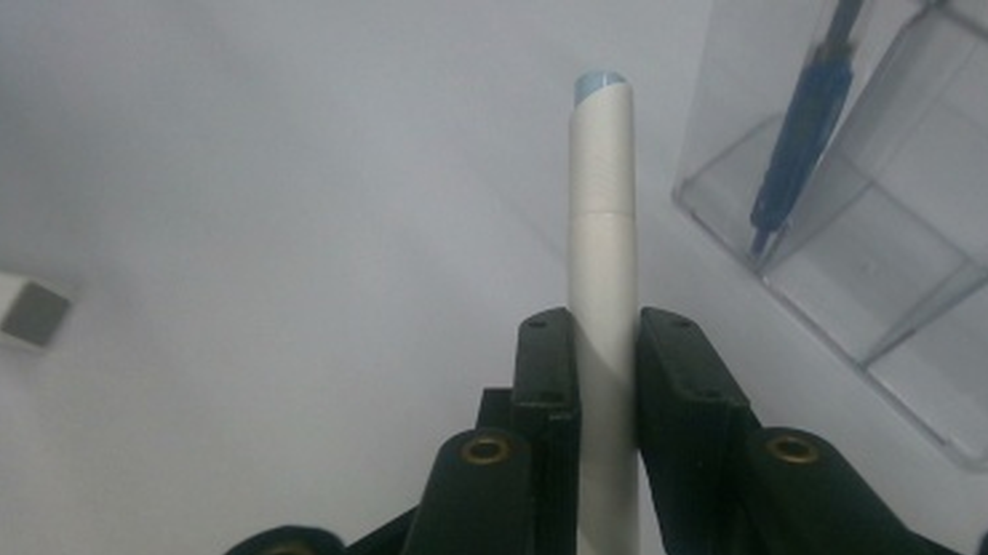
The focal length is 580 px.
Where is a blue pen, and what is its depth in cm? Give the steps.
Pixel: (826, 73)
Opposite edges: (783, 120), (829, 136)
Apparent span = √((829 - 783)² + (136 - 120)²) = 49 px
True span ≈ 1.1 cm
Depth = focal length × true span / apparent span = 580 × 1.1 / 49 = 13.0 cm
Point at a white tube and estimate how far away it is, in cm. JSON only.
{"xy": [602, 182], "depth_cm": 8.8}
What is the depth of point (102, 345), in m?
0.19
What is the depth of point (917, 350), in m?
0.16
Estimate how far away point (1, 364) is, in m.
0.19
